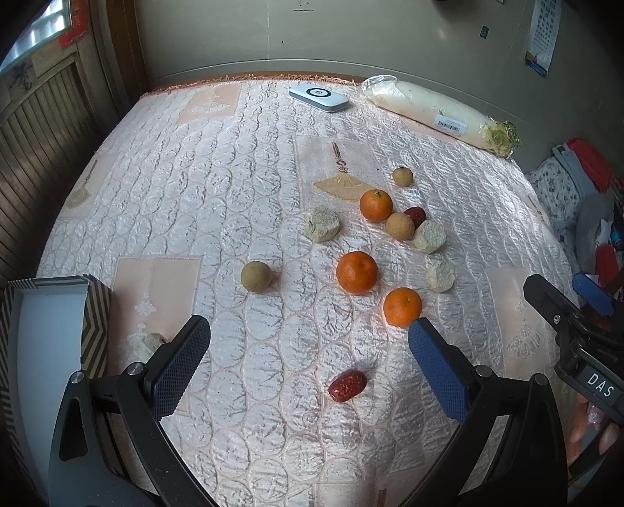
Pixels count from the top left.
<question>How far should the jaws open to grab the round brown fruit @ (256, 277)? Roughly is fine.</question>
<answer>About 24 millimetres.</answer>
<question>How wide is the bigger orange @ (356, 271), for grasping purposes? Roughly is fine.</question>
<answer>About 34 millimetres.</answer>
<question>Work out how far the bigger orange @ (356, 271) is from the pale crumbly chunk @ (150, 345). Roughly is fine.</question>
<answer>About 165 millimetres.</answer>
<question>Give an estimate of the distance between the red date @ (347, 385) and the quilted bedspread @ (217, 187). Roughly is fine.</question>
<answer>About 226 millimetres.</answer>
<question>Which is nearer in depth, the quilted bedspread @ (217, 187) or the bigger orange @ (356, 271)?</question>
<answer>The bigger orange.</answer>
